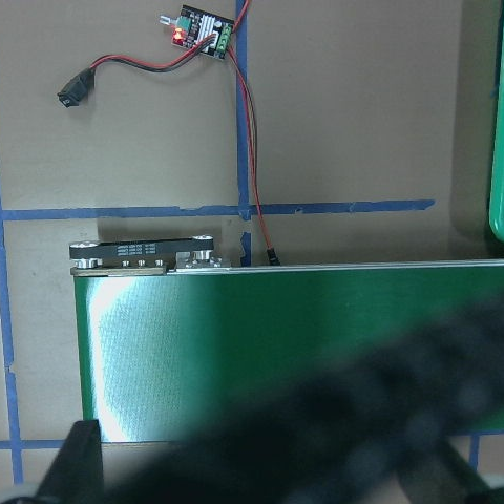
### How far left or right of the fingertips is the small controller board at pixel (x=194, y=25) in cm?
left by 2.6

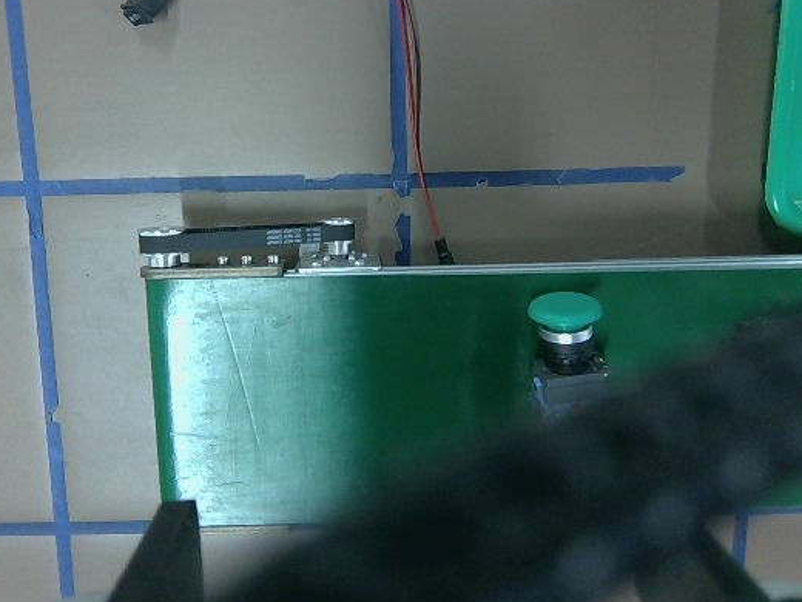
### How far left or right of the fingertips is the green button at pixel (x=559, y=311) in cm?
right by 9.8

